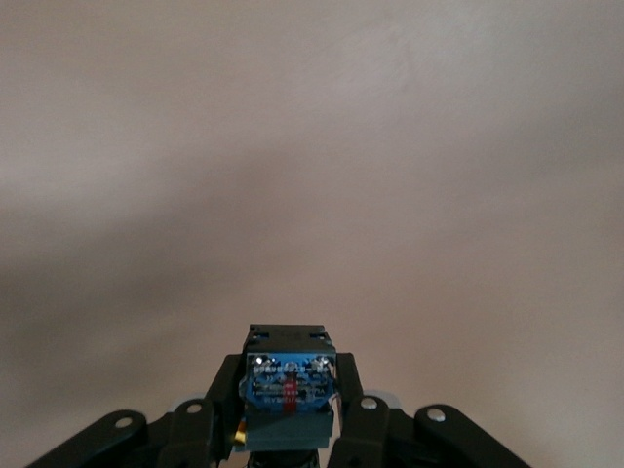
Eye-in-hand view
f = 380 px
Q1. So how far is the button near (290, 385) from the surface at (304, 97)?
A) 0.30 metres B) 0.18 metres
A1. A)

Q2. So how far is the surface at (504, 177) from the surface at (594, 290)?
A) 0.13 metres B) 0.19 metres
A2. B)

Q3. So how far is the surface at (70, 392) from the surface at (270, 103)?
A) 0.22 metres B) 0.41 metres
A3. B)

Q4. So how far is the surface at (576, 291) from the surface at (340, 31)?
A) 0.09 metres B) 0.41 metres C) 0.20 metres
A4. B)

Q5. the depth at the button near (290, 385)?
A) 0.14 metres B) 0.02 metres C) 0.07 metres D) 0.04 metres
A5. A)

Q6. When you look at this photo, can you tell me which of the two, the surface at (304, 97) or the surface at (576, 291), is positioned farther away from the camera that took it?
A) the surface at (304, 97) B) the surface at (576, 291)
A6. B)

